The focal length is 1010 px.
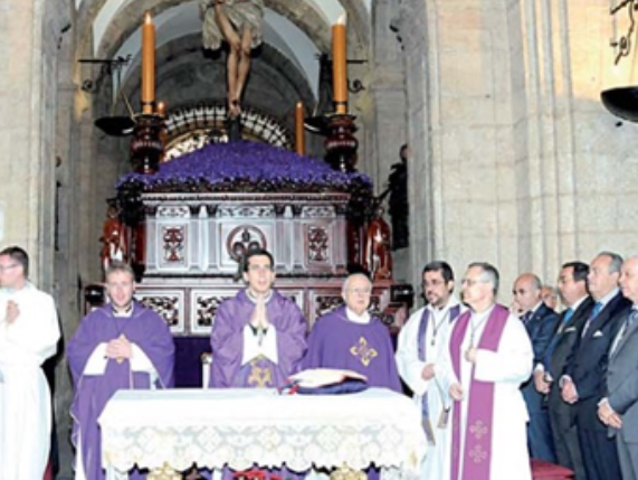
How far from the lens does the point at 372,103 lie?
14.7 m

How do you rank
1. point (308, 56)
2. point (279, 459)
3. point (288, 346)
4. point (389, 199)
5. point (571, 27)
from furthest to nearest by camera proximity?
1. point (308, 56)
2. point (389, 199)
3. point (571, 27)
4. point (288, 346)
5. point (279, 459)

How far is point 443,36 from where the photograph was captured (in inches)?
376

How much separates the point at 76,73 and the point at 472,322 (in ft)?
33.4

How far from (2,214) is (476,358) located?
495cm

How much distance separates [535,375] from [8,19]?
564 cm

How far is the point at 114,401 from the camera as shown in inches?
200

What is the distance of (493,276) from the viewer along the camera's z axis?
5842 millimetres

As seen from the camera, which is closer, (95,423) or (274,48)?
(95,423)

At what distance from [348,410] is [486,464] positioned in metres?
1.06

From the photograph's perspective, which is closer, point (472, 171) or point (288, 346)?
point (288, 346)

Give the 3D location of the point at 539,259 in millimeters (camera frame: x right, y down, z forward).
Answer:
(1902, 161, 8987)

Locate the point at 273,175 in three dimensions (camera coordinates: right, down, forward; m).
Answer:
(-0.43, -0.61, 9.55)

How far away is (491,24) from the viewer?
9561 millimetres

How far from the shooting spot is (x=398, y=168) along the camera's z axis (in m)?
13.1

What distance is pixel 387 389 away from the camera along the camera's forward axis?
18.4ft

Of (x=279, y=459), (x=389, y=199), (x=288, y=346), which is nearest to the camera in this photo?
(x=279, y=459)

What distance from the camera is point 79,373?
6350mm

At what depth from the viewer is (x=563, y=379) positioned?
608cm

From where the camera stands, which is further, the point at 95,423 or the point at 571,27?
the point at 571,27

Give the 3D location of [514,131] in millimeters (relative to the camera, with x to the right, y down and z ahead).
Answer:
(1787, -997, 9430)

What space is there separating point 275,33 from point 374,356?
15407 millimetres

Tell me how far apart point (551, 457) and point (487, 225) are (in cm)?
284
